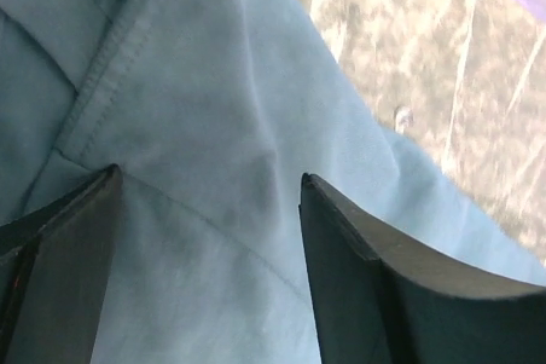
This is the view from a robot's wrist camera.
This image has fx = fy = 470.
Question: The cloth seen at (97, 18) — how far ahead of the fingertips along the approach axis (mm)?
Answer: around 30mm

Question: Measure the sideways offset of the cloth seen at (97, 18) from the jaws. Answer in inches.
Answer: left by 1.3in

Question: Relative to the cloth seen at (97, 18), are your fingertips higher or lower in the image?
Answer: lower

